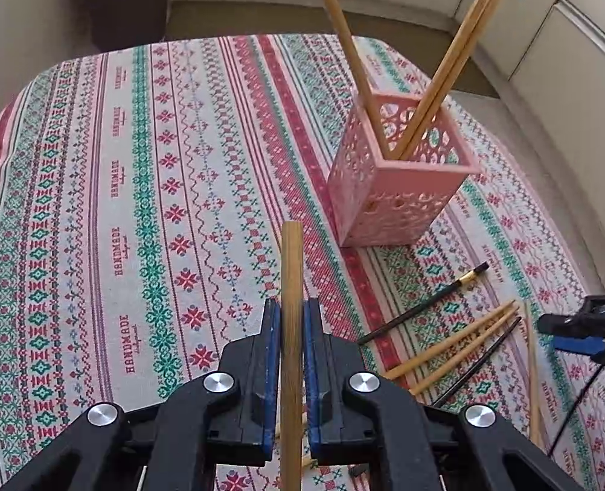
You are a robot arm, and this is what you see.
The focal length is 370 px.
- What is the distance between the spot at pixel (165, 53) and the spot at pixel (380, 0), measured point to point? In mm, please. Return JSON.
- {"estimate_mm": 963}
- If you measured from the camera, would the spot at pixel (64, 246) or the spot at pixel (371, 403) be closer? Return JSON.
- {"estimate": "spot at pixel (371, 403)"}
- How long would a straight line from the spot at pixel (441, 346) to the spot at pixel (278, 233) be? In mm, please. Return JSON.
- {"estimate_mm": 156}
